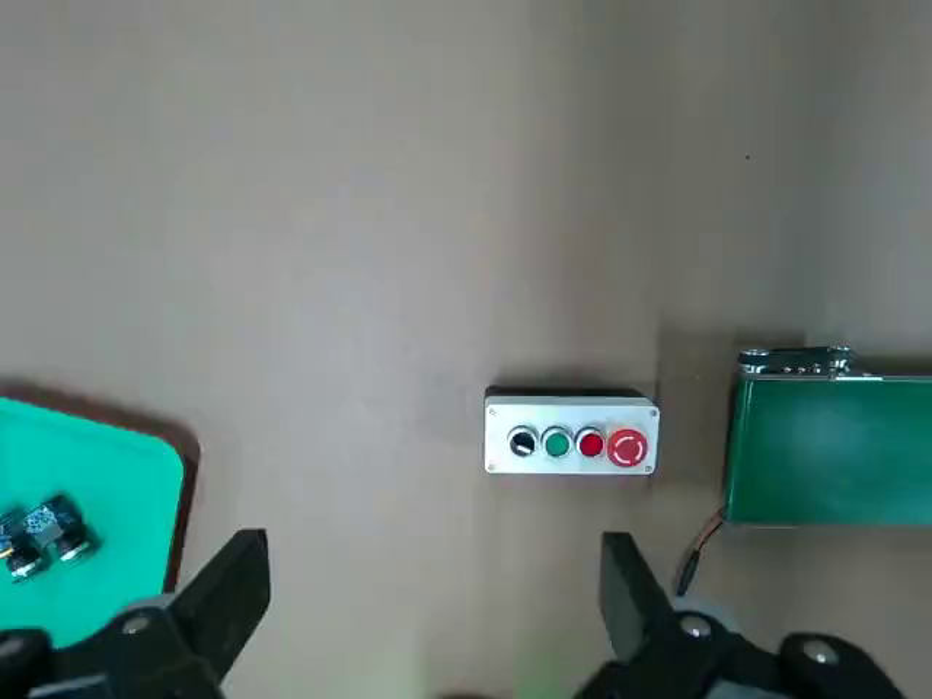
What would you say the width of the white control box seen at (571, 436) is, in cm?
Maybe 7.6 cm.
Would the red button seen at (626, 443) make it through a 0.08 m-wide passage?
yes
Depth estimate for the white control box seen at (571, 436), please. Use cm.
About 55.2 cm from the camera.
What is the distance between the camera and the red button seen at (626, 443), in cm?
Approximately 54.0 cm.
